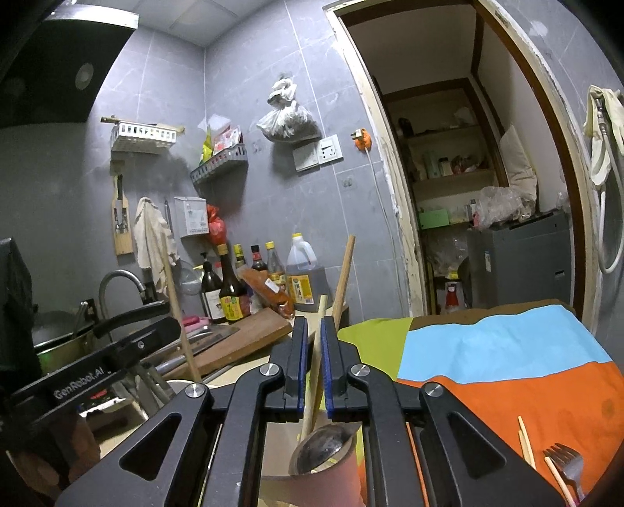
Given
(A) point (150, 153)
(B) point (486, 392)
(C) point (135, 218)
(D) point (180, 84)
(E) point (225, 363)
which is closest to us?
(B) point (486, 392)

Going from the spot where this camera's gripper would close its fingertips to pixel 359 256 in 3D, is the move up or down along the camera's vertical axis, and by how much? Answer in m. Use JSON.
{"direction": "up", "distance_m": 0.051}

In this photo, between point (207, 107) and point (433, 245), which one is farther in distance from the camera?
point (433, 245)

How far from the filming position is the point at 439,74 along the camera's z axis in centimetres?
133.2

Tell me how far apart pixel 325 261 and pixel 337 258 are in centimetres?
4.4

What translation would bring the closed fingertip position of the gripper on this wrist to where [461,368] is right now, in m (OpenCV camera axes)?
(0.207, 0.112, 0.127)

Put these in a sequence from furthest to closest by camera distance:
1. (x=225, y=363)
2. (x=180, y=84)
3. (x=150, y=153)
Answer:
(x=180, y=84)
(x=150, y=153)
(x=225, y=363)

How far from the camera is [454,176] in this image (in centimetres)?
157.1

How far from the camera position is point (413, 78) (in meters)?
1.463

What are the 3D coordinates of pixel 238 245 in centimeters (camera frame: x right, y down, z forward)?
(-27.9, -5.7, 90.8)

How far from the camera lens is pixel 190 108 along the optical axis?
894 mm

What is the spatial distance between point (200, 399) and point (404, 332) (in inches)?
16.81

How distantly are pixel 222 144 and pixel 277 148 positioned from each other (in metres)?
0.241

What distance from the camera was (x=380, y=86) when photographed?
1614 mm

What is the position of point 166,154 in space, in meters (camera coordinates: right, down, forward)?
(-0.593, -0.439, 0.795)

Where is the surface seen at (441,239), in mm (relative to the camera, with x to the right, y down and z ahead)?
(1037, -164, 1687)

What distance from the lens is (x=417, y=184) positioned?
1.738 m

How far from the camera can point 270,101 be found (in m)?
0.698

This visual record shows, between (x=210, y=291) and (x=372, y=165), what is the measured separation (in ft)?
2.237

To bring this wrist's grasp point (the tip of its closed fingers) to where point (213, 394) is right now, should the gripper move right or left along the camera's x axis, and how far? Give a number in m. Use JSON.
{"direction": "left", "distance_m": 0.034}

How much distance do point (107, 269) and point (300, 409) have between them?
81.6 cm

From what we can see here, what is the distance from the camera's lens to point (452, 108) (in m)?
1.443

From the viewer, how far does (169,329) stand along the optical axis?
147mm

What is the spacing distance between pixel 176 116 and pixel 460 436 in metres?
1.246

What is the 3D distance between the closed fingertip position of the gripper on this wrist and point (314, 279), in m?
0.601

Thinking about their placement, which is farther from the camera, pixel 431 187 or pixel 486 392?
pixel 431 187
